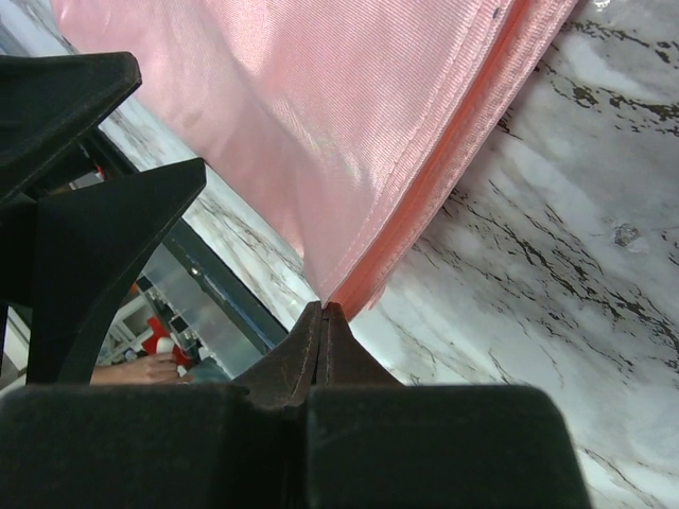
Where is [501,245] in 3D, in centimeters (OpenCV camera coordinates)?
(4.7, -0.3, 12.3)

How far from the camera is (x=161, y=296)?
890 millimetres

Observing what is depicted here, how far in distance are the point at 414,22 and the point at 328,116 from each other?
4.3cm

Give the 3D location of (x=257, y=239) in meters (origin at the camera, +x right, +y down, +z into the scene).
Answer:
(-0.054, -0.011, 0.267)

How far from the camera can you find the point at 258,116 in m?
0.163

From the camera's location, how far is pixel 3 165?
11.1 cm

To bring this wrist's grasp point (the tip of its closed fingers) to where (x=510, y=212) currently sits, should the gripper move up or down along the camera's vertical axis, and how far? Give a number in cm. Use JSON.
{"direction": "up", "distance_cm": 3.2}

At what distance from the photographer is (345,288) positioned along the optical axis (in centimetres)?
14.4

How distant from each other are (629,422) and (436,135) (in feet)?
0.354

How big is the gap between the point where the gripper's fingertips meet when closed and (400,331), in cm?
6.6

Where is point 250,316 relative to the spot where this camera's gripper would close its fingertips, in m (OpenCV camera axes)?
(-0.085, 0.040, 0.266)

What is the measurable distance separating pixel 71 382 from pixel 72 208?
0.241 feet

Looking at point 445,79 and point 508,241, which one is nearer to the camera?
point 445,79

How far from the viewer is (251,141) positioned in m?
0.175

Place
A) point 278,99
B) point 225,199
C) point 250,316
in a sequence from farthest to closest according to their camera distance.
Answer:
point 250,316, point 225,199, point 278,99

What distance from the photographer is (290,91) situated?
14.1 centimetres

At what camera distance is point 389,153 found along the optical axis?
11.9 cm

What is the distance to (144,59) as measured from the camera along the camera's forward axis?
0.207 m

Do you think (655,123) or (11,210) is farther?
(11,210)

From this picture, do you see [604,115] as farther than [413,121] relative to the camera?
No

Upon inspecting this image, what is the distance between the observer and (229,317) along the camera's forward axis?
48.0 centimetres

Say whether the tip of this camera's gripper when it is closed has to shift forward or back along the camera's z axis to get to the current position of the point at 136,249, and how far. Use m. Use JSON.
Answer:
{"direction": "forward", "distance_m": 0.021}

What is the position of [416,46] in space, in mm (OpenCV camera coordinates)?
(18, -51, 99)

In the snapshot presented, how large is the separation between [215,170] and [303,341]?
0.130 metres

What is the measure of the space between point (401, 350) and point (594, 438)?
9.2 cm

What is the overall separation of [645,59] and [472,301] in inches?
3.60

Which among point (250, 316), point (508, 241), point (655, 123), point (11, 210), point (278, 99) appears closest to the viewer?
point (655, 123)
